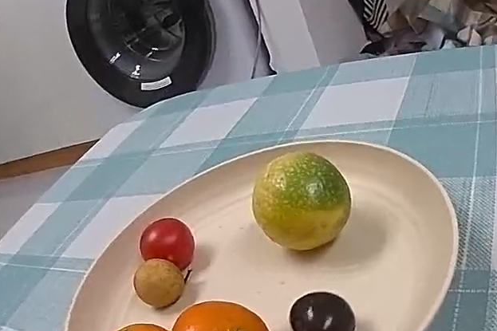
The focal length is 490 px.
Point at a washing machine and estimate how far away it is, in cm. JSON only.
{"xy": [134, 24], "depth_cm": 142.4}
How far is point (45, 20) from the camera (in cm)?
144.7
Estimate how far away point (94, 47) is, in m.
1.313
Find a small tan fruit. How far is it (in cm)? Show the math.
Location: (158, 281)
Edge pixels: (136, 269), (181, 297)
Size in the image = sqrt((181 - 136)^2 + (297 - 269)^2) = 53 px
Actual size ≈ 2.7 cm
Distance = focal length * actual size / size in the image = 490 * 2.7 / 53 = 25.0 cm
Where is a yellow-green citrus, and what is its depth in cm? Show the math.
Location: (302, 200)
Edge pixels: (265, 165), (337, 237)
Size in the image = sqrt((337 - 265)^2 + (237 - 165)^2) = 102 px
Actual size ≈ 4.8 cm
Distance = focal length * actual size / size in the image = 490 * 4.8 / 102 = 23.1 cm
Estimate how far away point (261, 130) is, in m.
0.399
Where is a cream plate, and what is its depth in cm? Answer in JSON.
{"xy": [430, 249], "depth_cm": 20.9}
